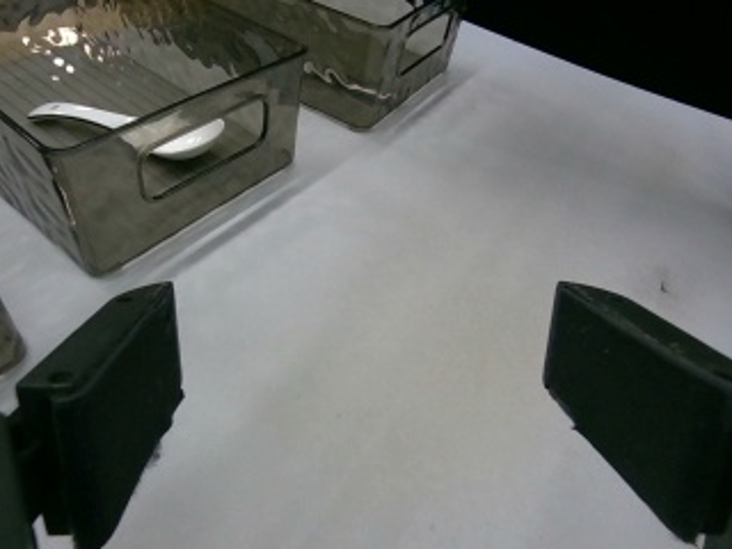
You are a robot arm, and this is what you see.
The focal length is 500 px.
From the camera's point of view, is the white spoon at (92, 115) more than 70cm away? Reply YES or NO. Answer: NO.
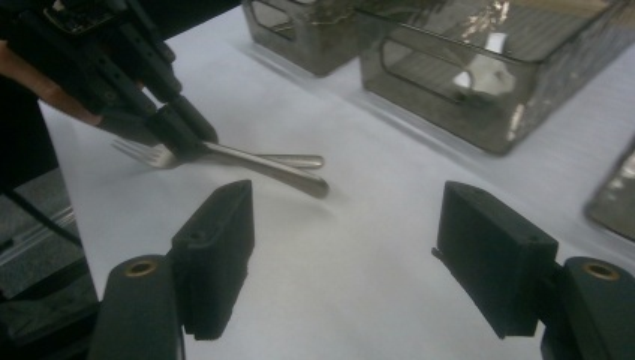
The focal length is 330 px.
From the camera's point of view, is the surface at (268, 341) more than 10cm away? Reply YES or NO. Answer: YES.
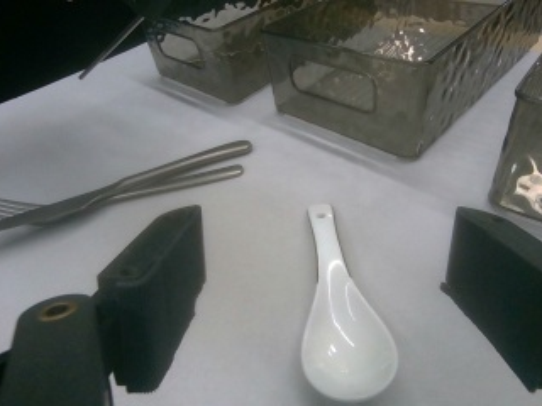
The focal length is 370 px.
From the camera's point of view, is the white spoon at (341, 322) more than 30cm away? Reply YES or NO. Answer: NO.
